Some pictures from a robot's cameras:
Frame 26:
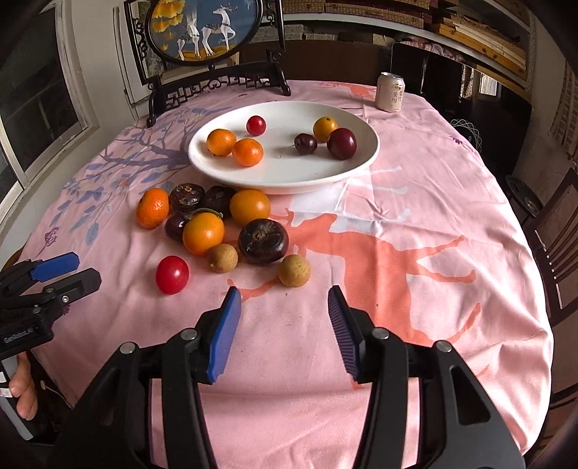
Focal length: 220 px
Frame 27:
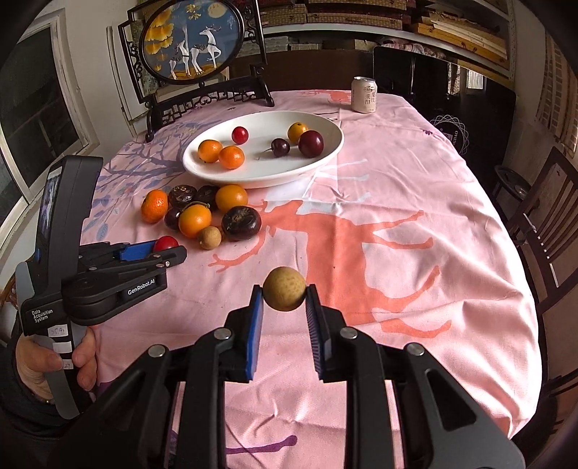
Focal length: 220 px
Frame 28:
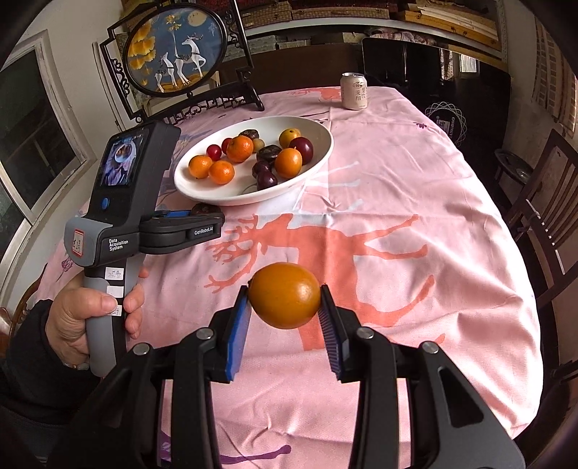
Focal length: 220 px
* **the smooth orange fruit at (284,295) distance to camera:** 10.6 cm
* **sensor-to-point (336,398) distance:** 12.6 cm
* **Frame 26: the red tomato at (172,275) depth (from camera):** 15.8 cm
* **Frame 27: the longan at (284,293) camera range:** 11.2 cm
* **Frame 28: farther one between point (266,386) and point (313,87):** Point (313,87)
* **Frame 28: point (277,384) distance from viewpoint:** 14.1 cm
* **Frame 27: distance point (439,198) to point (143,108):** 179.8 cm
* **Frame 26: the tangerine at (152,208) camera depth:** 19.9 cm
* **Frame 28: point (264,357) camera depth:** 15.0 cm
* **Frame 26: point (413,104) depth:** 45.1 cm
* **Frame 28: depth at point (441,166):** 26.3 cm
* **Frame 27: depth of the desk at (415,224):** 21.5 cm
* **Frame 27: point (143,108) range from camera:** 118.5 cm
